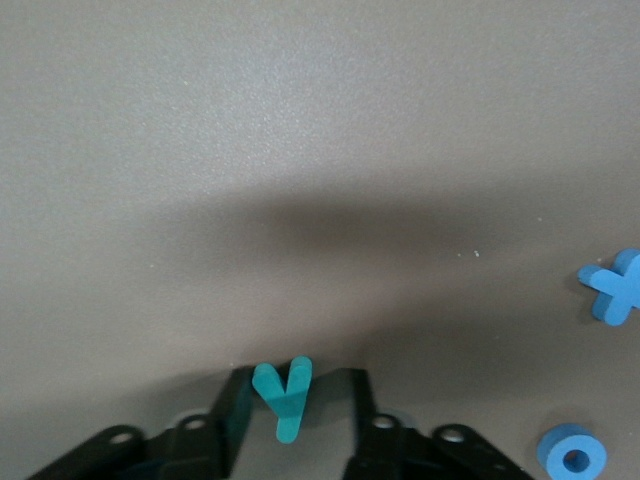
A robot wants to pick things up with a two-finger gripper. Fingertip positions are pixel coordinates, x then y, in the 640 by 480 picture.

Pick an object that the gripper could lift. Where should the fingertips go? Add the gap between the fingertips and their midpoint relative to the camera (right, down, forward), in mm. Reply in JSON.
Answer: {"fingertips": [[206, 410], [371, 371]], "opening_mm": 68, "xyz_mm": [-14, 59, 155]}

